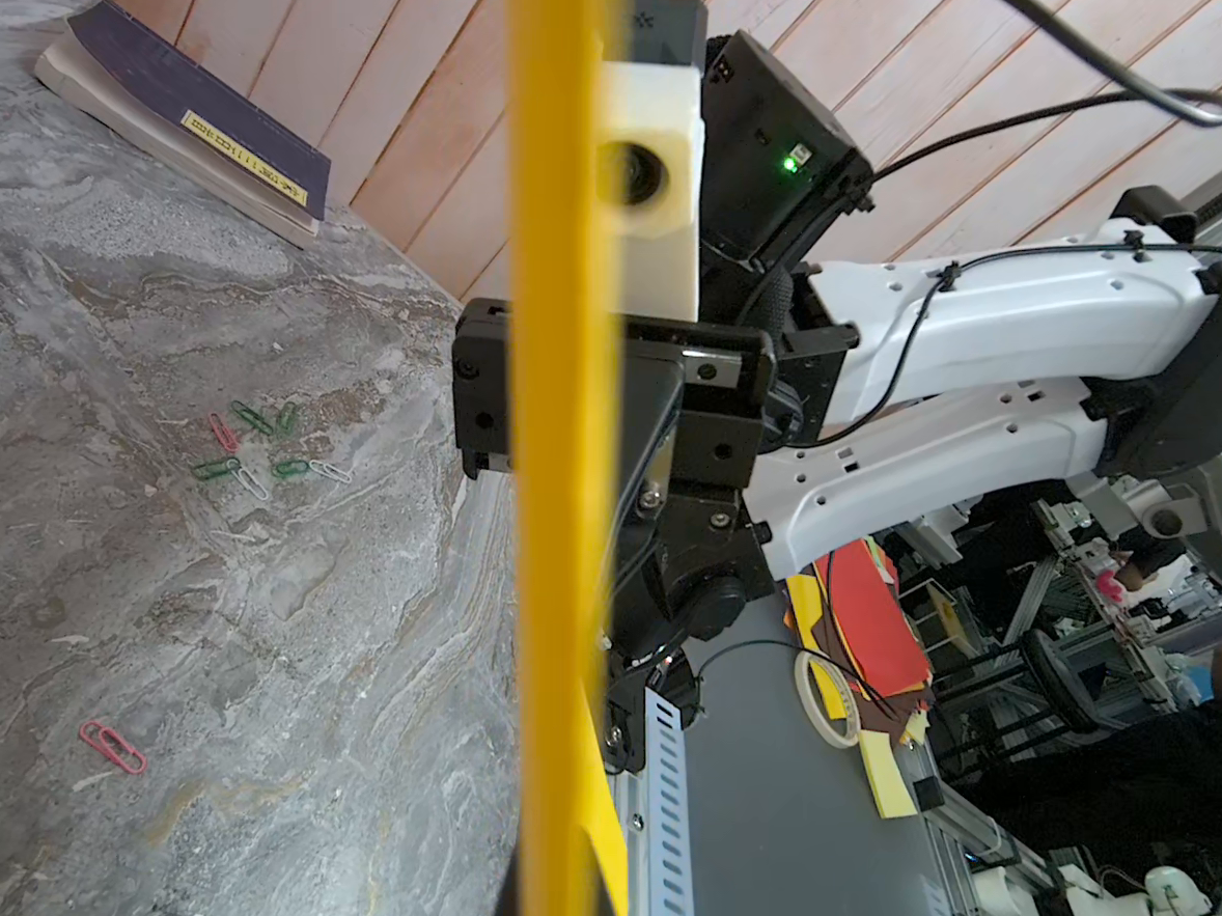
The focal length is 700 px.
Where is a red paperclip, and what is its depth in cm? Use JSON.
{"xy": [95, 733], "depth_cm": 27.2}
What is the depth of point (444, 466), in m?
0.497
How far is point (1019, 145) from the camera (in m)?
0.597
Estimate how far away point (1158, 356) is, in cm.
34.8
